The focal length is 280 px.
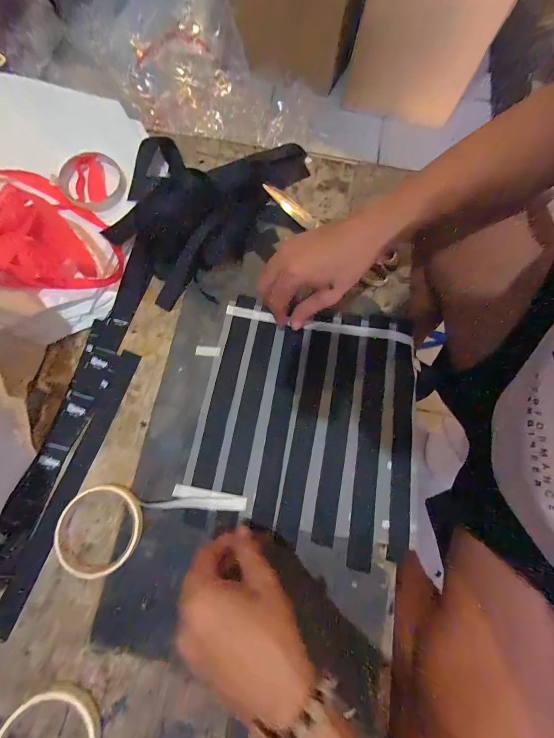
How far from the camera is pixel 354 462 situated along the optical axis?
1.129ft

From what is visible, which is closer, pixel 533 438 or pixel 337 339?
pixel 533 438

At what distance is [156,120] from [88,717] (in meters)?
1.359

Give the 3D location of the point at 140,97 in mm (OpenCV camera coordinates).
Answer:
(-423, -842, 866)

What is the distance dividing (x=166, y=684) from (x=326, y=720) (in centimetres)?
20.5

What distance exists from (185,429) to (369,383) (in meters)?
0.244

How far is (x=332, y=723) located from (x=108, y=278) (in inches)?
17.89

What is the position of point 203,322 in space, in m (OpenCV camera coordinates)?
(-0.100, -0.063, 0.380)

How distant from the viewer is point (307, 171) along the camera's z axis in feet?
1.394

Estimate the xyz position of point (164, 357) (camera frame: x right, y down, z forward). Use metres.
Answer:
(-0.146, -0.015, 0.362)

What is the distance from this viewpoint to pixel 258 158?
0.418 meters

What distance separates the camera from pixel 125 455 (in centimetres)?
32.6

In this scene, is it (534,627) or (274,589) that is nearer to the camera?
(274,589)

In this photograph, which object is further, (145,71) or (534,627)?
(145,71)

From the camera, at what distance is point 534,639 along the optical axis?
282 mm

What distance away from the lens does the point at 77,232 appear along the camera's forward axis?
14.84 inches

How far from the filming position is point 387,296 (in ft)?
1.238

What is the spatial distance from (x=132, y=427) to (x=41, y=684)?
0.247 meters

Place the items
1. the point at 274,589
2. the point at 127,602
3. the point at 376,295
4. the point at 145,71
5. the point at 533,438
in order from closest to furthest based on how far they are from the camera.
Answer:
the point at 274,589 → the point at 533,438 → the point at 127,602 → the point at 376,295 → the point at 145,71

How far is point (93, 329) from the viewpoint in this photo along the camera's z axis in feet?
1.201

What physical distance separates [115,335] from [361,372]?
326 mm

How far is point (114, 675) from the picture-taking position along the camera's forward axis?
27.5cm

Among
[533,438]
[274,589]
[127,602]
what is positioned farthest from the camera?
[127,602]
